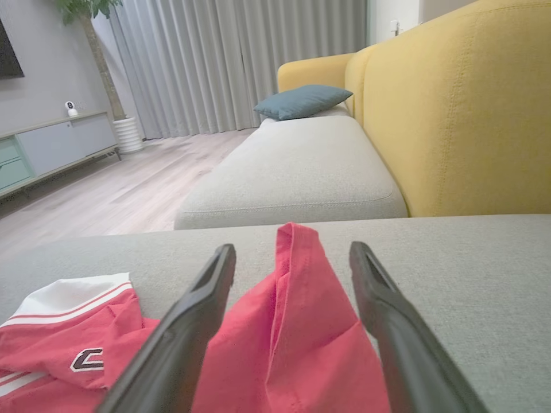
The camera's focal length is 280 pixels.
Q1. Is the spot at [329, 22] or is the teal cushion located at [303, 100] the farther one from the camera?
A1. spot at [329, 22]

Q2. Does the spot at [395, 346] or the spot at [251, 230] sit farther from the camera?
A2. spot at [251, 230]

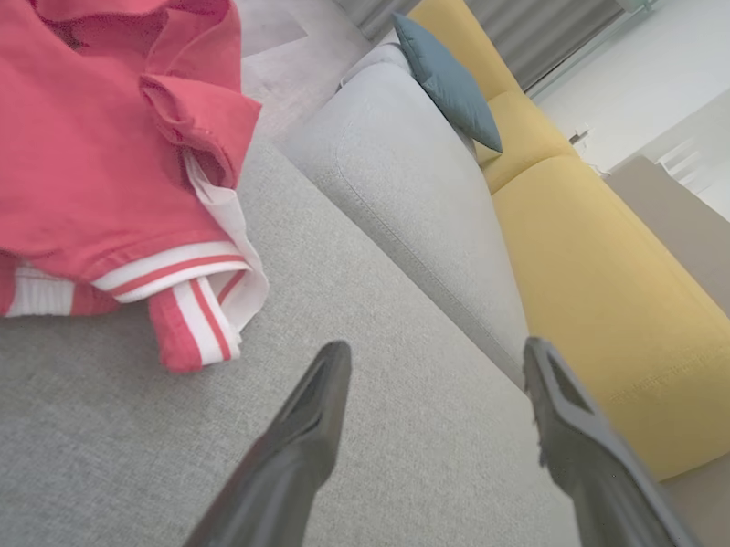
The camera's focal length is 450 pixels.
Q3. Is the spot at [597, 157] or is the spot at [414, 49] the farther one from the camera?
A3. spot at [597, 157]

Q4. Does the spot at [499, 365] or the garment located at [33, 150] sit farther from the camera?
A4. spot at [499, 365]

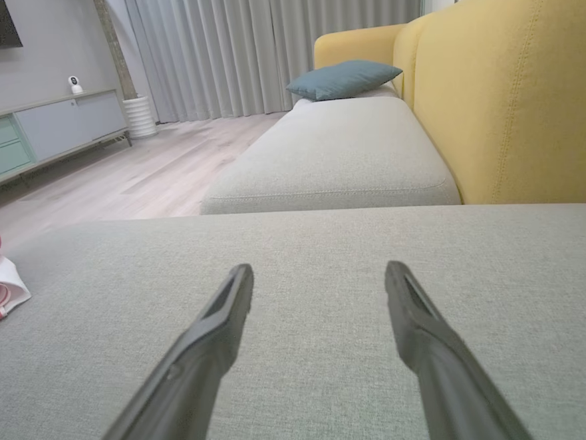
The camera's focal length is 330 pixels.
Q5. Is the spot at [245, 11] or is the spot at [409, 84] the farther one from the camera?
A5. spot at [245, 11]

Q6. Does the spot at [424, 1] or the spot at [103, 240] sit farther from the camera?
A6. spot at [424, 1]

